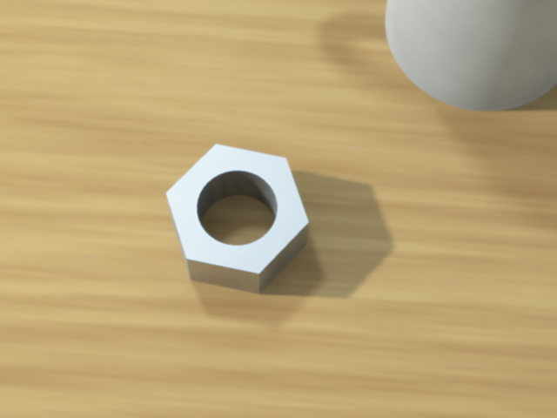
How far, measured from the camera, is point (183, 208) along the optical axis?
38.6cm

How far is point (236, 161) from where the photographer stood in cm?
39.2

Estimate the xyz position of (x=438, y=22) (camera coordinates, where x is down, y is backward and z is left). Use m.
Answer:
(-0.056, -0.383, -0.048)

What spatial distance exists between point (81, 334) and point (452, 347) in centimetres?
11.5

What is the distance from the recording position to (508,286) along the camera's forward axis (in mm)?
399

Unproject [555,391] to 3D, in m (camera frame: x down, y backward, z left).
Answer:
(0.056, -0.387, -0.084)

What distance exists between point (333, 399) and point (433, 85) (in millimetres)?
109

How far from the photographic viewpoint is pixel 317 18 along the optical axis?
434mm

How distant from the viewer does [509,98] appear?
0.415 metres

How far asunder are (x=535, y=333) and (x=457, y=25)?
0.098 meters

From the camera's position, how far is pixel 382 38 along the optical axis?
432mm

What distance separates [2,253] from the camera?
0.402 m

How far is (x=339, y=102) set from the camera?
42.3cm

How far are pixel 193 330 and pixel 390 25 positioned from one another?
0.396 ft

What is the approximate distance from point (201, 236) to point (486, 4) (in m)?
0.108

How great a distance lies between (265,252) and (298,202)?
19mm

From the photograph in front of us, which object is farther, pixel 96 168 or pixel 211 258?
pixel 96 168

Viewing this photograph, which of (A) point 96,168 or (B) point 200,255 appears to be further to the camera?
(A) point 96,168

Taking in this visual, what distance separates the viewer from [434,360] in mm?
390

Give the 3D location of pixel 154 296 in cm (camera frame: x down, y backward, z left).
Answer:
(2.7, -39.7, 3.9)
